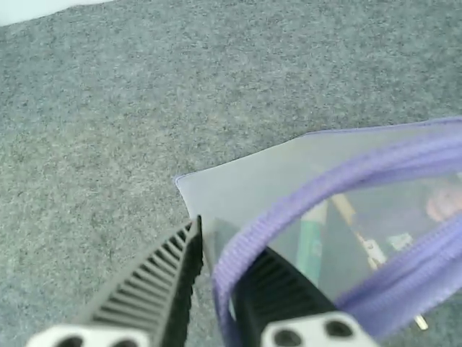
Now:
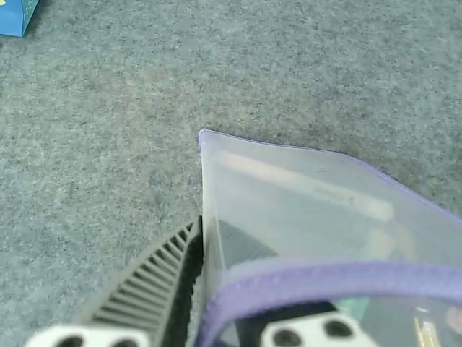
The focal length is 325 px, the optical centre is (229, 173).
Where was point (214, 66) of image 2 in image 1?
[126, 107]
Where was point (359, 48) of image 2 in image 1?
[248, 52]
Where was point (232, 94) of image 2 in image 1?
[149, 124]
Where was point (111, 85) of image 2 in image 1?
[38, 152]
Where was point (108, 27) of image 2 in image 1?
[25, 105]
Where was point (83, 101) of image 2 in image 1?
[15, 174]
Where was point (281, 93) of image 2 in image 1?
[191, 109]
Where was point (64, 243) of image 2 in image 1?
[24, 308]
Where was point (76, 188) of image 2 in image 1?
[25, 253]
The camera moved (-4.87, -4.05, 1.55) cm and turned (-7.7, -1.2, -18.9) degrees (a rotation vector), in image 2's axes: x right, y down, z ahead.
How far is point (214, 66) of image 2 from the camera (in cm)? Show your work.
Match in image 1: (126, 107)
Lens distortion: small
With the camera's turn undone = (126, 107) rotated by (7.7, 1.2, 18.9) degrees = (164, 31)
Disparity in x = 164 - 214 = -50 px
Pixels from centre = 164 - 229 = -65 px
Depth = (focal length · move right - pixels from centre · move ahead) / disparity = (325 · (-4.87) - (-65) · 1.55) / (-50) = (-1582.75 - (-100.75)) / (-50) = -1482 / (-50) = 29.6 cm
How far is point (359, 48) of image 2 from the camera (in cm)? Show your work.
Match in image 1: (248, 52)
Lens distortion: small
With the camera's turn undone = (248, 52) rotated by (7.7, 1.2, 18.9) degrees = (304, 15)
Disparity in x = 304 - 359 = -55 px
Pixels from centre = 304 - 229 = 75 px
Depth = (focal length · move right - pixels from centre · move ahead) / disparity = (325 · (-4.87) - 75 · 1.55) / (-55) = (-1582.75 - 116.25) / (-55) = -1699 / (-55) = 30.9 cm
